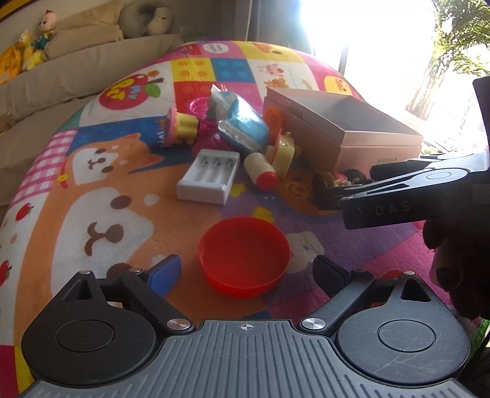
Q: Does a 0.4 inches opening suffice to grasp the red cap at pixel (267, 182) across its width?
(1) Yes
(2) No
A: 2
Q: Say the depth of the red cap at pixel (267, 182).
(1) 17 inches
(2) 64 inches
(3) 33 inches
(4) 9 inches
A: 4
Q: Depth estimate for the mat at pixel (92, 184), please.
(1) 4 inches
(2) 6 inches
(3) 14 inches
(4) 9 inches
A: 4
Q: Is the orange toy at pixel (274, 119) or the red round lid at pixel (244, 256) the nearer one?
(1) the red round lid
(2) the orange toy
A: 1
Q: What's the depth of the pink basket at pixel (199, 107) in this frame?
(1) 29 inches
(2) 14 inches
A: 2
